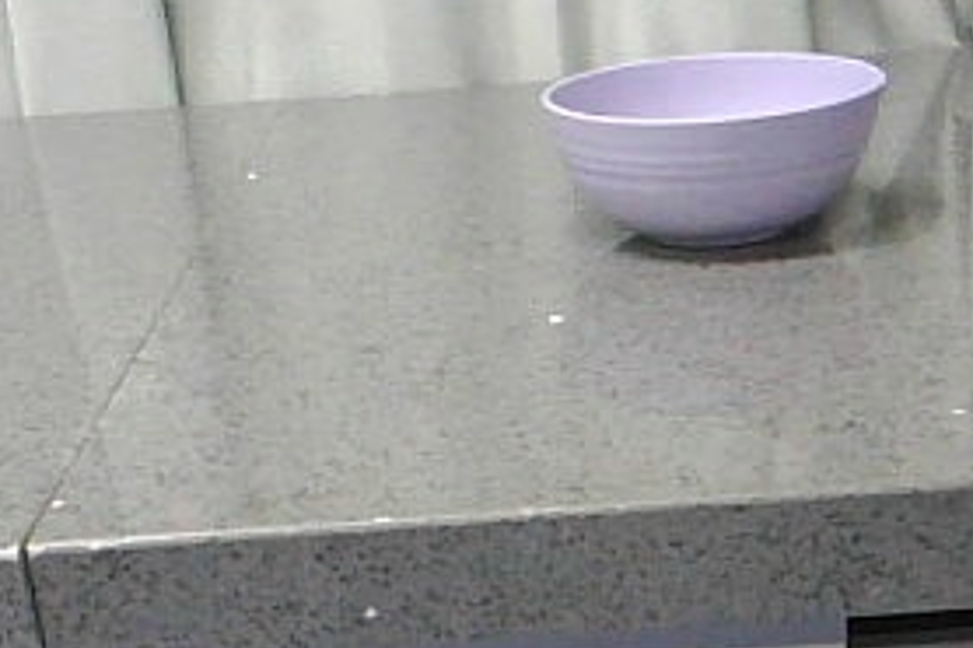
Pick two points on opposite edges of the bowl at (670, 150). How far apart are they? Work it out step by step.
Actual span ~ 11.4 cm
Endpoints: (561, 150), (862, 150)
Span in pixels = 862 - 561 = 301 px
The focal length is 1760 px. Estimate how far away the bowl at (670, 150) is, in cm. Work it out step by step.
Depth = focal length * actual span / span in pixels = 1760 * 11.4 / 301 = 66.7 cm
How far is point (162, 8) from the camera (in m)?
1.048
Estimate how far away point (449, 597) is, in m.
0.485
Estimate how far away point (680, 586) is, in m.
0.485
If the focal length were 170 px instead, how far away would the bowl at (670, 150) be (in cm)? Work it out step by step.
Depth = focal length * actual span / span in pixels = 170 * 11.4 / 301 = 6.4 cm
